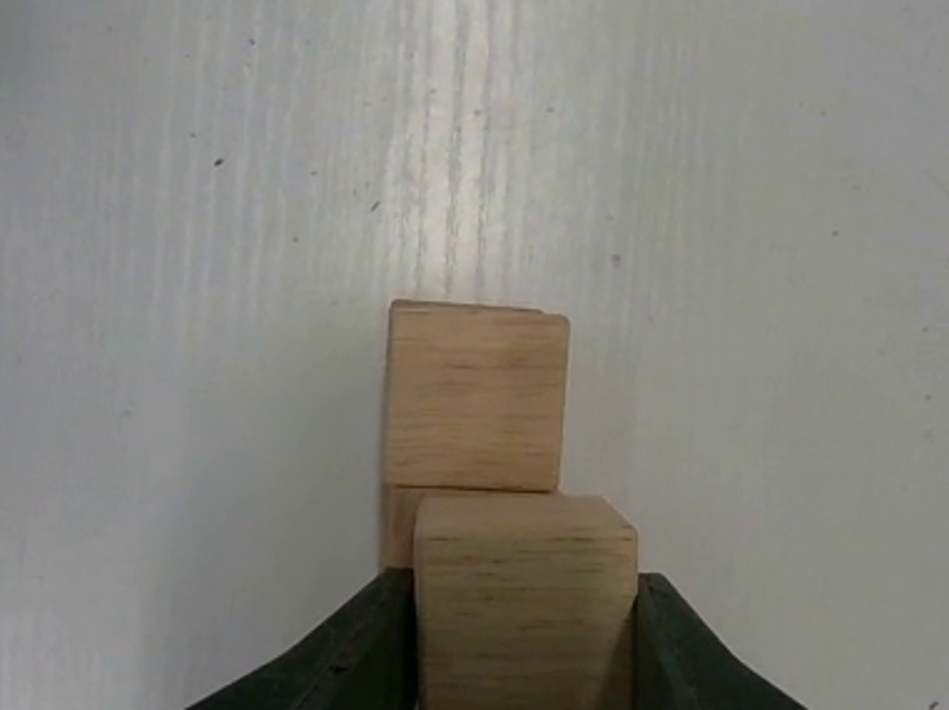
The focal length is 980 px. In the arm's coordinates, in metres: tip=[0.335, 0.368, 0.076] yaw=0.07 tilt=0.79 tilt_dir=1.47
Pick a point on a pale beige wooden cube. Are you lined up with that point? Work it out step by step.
Pale beige wooden cube: pixel (521, 576)
Spot straight below the gripper: (524, 594)
Gap right in the image ≈ -0.003 m
Gap up in the image ≈ 0.006 m
Image right, in the arm's axes = (cos(yaw), sin(yaw)) = (cos(0.07), sin(0.07)) = (0.998, 0.070)
Image up, in the arm's axes = (-sin(yaw), cos(yaw)) = (-0.070, 0.998)
Move = gap right × image right + gap up × image up = -0.003 × (0.998, 0.070) + 0.006 × (-0.070, 0.998) = (-0.003, 0.006) m
Goal = tip + move = (0.335, 0.368) + (-0.003, 0.006) = (0.332, 0.374) m
Distance to move = √((-0.003)² + 0.006²) = 0.007 m
Lined up (within 0.02 m)? 0.007 < 0.02, so yes
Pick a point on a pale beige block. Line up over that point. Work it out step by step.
Pale beige block: pixel (476, 374)
Spot straight below the gripper: (524, 594)
Gap right in the image ≈ -0.006 m
Gap up in the image ≈ 0.032 m
Image right, in the arm's axes = (cos(yaw), sin(yaw)) = (cos(0.07), sin(0.07)) = (0.998, 0.070)
Image up, in the arm's axes = (-sin(yaw), cos(yaw)) = (-0.070, 0.998)
Move = gap right × image right + gap up × image up = -0.006 × (0.998, 0.070) + 0.032 × (-0.070, 0.998) = (-0.008, 0.032) m
Goal = tip + move = (0.335, 0.368) + (-0.008, 0.032) = (0.327, 0.400) m
Distance to move = √((-0.008)² + 0.032²) = 0.033 m
Lined up already (within 0.02 m)? 0.033 ≥ 0.02, so no
